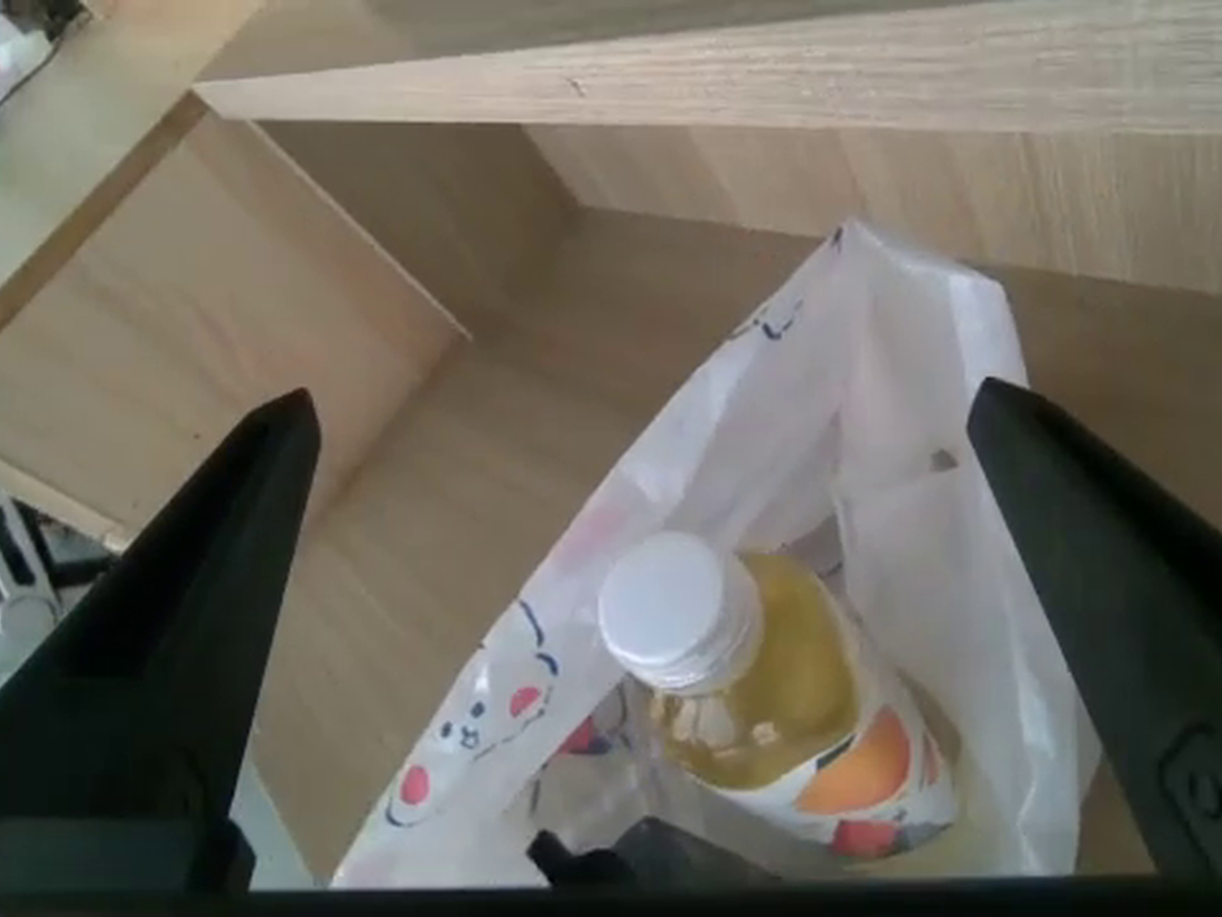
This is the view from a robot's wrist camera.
Of the white cap and the bag, nearest the camera position is the white cap.
A grasp on the bottle located at (785, 711) requires a jaw opening of about 0.06 metres.
The width across the white cap works out to 0.04 metres.
By my estimate, the bottle located at (785, 711) is 0.22 metres from the camera.
